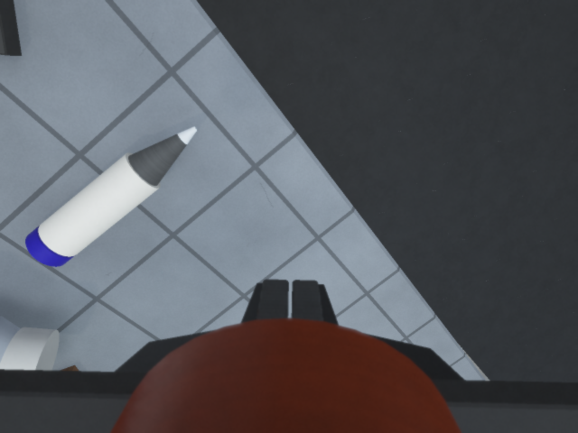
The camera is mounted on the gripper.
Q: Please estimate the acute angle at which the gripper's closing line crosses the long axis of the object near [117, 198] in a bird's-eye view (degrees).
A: 37
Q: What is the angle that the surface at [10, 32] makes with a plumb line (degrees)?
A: 0
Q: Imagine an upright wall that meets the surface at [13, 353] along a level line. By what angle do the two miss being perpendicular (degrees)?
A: 61
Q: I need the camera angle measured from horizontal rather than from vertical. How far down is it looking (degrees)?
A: 63
